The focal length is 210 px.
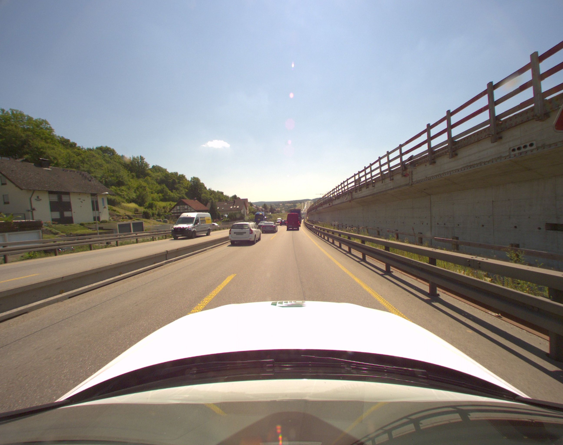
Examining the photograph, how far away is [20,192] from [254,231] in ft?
134

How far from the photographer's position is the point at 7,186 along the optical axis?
3125 cm

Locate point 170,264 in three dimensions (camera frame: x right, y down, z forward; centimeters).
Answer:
(-435, 161, 800)

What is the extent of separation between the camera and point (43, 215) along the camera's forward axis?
32.7 meters

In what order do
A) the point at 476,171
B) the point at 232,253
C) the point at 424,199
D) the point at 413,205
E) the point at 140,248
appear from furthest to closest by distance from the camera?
the point at 140,248 > the point at 413,205 > the point at 424,199 > the point at 232,253 > the point at 476,171

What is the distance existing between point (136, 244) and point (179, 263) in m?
12.0

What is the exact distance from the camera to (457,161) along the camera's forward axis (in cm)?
773

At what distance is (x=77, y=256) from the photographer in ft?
36.2

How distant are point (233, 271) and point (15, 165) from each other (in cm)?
4950

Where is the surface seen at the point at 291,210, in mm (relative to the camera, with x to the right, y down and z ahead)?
(1389, -2464, 49502)

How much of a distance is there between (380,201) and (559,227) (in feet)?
34.5

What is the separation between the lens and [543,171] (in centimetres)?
581

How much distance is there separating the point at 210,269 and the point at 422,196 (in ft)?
37.1

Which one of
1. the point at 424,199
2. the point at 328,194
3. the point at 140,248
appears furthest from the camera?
the point at 328,194

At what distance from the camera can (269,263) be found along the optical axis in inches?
311

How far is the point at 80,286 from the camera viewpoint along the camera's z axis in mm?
4736

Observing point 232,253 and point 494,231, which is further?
point 232,253

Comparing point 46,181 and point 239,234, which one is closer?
point 239,234

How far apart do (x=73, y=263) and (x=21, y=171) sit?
40.8 metres

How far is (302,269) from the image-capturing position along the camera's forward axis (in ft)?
21.6

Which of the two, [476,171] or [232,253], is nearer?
[476,171]

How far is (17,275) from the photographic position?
678 centimetres

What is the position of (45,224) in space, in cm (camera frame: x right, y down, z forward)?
(-3621, 41, 3185)
